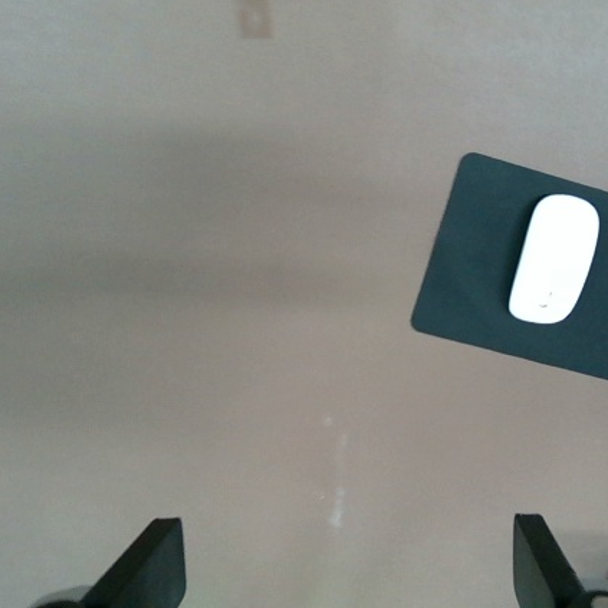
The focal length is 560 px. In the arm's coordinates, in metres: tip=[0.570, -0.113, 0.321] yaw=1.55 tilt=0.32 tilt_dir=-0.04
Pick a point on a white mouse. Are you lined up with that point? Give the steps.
White mouse: at (556, 258)
Spot straight below the gripper: (375, 233)
Offset right in the image ≈ 0.149 m
Offset up in the image ≈ -0.019 m
Image right, in the arm's axes = (cos(yaw), sin(yaw)) = (cos(1.55), sin(1.55)) = (0.021, 1.000)
Image up, in the arm's axes = (-sin(yaw), cos(yaw)) = (-1.000, 0.021)
Move = offset right * image right + offset up * image up = 0.149 * (0.021, 1.000) + (-0.019) * (-1.000, 0.021) = (0.022, 0.149) m
Goal = tip + move = (0.570, -0.113) + (0.022, 0.149) = (0.592, 0.036) m
Length of the move = sqrt(0.022^2 + 0.149^2) = 0.151 m
Lined up (within 0.02 m)? 0.151 >= 0.02, so no
